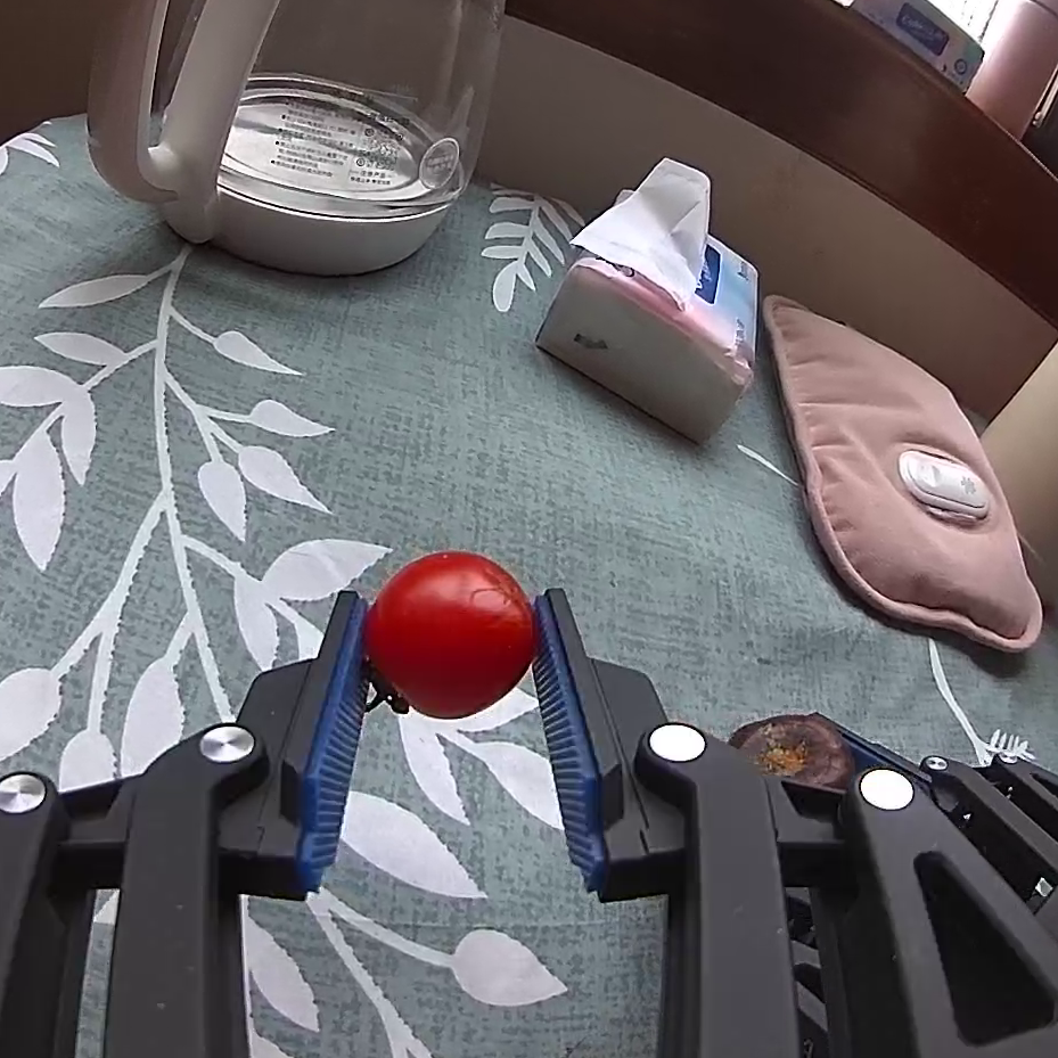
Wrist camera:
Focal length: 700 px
<question>Knock the red tomato at 448,633 into the tissue pack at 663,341: which way does the tissue pack go on camera, left or right?</question>
<answer>Right</answer>
<question>If the image were spun a whole turn in its own plane, would the red tomato at 448,633 lie to the right or left of the tissue pack?</question>
<answer>Left</answer>
<question>If someone wrongly assumed the red tomato at 448,633 and the tissue pack were equally far from the camera, would they underestimate or overestimate how big the red tomato at 448,633 is compared with the tissue pack?</question>
<answer>Overestimate</answer>
<question>Moving at the same steady speed straight from the camera, which could the gripper reach last, the red tomato at 448,633 or the tissue pack?</question>
<answer>The tissue pack</answer>
